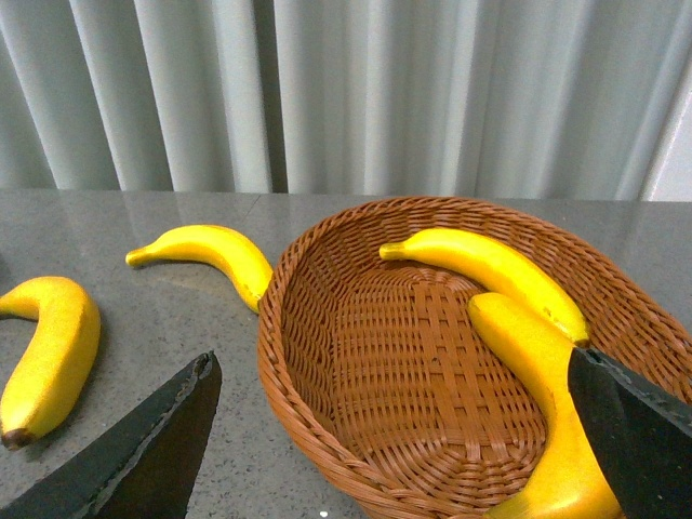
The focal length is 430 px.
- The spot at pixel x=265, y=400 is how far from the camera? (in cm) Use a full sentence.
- In this image, the depth of the spot at pixel x=265, y=400 is roughly 29.3 centimetres.
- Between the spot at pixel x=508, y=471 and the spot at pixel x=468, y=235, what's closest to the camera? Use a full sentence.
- Looking at the spot at pixel x=508, y=471 and the spot at pixel x=468, y=235, the camera sits closer to the spot at pixel x=508, y=471.
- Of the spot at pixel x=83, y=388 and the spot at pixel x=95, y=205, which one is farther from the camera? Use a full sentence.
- From the camera's viewpoint, the farther of the spot at pixel x=95, y=205 and the spot at pixel x=83, y=388 is the spot at pixel x=95, y=205.
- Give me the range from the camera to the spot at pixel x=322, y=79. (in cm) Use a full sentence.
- In camera coordinates, the spot at pixel x=322, y=79 has a depth of 58.2 centimetres.
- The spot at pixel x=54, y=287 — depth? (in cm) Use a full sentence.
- In this image, the depth of the spot at pixel x=54, y=287 is roughly 35.2 centimetres.
